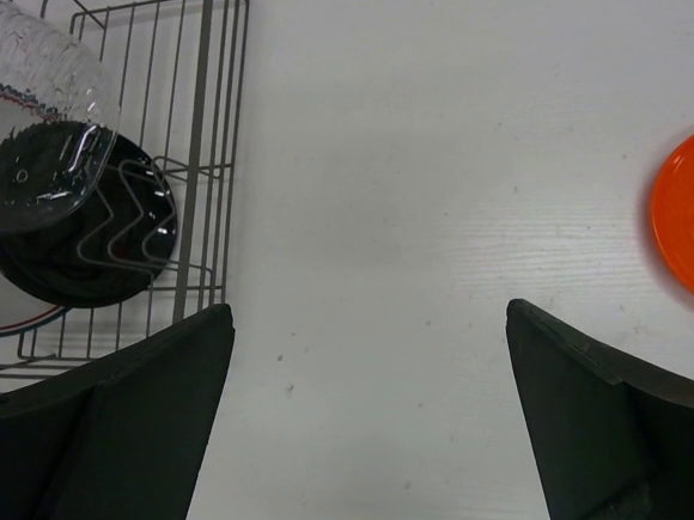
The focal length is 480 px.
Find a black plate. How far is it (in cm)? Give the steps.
Pixel: (41, 260)
Opposite edges: (34, 296), (167, 183)
Apparent size = √((167 − 34)² + (296 − 183)²) = 175 px
Real size ≈ 13.2 cm
Distance from the camera = focal length × real size / apparent size = 480 × 13.2 / 175 = 36.2 cm
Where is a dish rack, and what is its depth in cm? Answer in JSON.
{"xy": [165, 29], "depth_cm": 49.3}
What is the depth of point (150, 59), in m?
0.49
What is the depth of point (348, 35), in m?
0.44
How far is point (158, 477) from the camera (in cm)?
10.0
